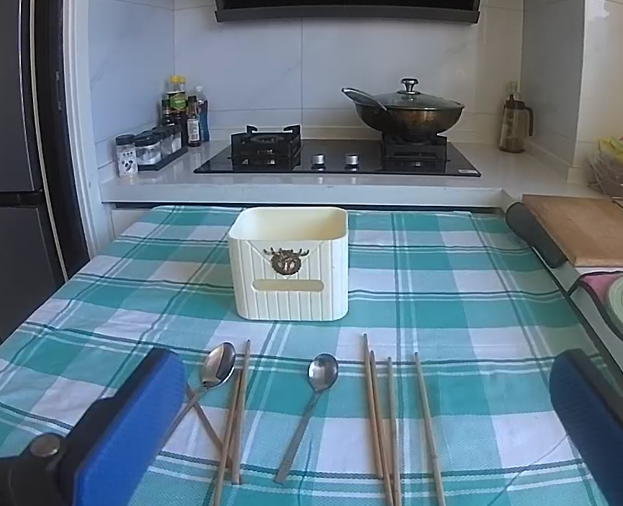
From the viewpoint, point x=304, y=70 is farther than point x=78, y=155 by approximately 45.9 cm.
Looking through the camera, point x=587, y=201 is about 80.6 cm away.
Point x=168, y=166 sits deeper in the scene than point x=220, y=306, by 56.4 cm.
